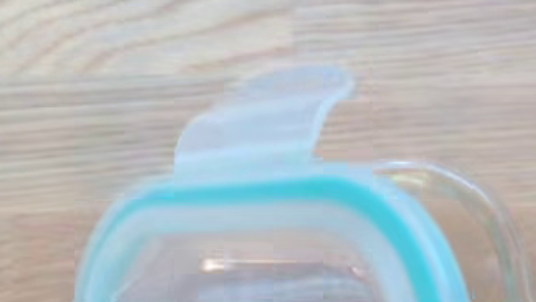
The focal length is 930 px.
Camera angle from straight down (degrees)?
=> 17 degrees
